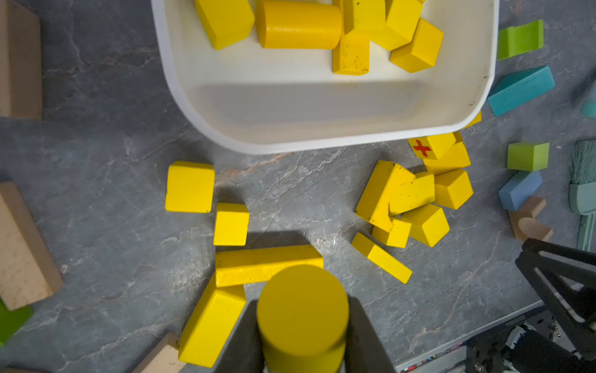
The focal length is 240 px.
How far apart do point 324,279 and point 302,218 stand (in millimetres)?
155

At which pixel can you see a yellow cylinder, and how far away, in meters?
(303,335), 0.072 meters

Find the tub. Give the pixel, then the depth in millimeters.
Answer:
(173,73), 124 millimeters

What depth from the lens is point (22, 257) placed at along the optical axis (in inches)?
6.24

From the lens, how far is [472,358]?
356 mm

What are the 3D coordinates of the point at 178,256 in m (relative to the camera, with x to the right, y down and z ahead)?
(-0.099, 0.054, 0.205)

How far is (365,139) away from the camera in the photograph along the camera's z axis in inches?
6.58

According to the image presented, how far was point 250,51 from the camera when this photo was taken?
0.628 feet

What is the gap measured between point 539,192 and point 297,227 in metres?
0.378

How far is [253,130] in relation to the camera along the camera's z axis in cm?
20.2

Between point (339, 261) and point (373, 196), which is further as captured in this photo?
point (339, 261)

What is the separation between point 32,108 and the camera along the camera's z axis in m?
0.148

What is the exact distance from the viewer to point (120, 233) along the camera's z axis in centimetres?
18.8

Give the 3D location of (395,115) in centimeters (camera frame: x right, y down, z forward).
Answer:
(9.9, -6.8, 24.7)

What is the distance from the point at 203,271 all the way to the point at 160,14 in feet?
0.582

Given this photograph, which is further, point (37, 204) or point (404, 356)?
point (404, 356)

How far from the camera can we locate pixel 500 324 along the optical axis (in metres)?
0.377

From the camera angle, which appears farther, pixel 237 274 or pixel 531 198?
pixel 531 198

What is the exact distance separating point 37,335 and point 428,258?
37.1 centimetres
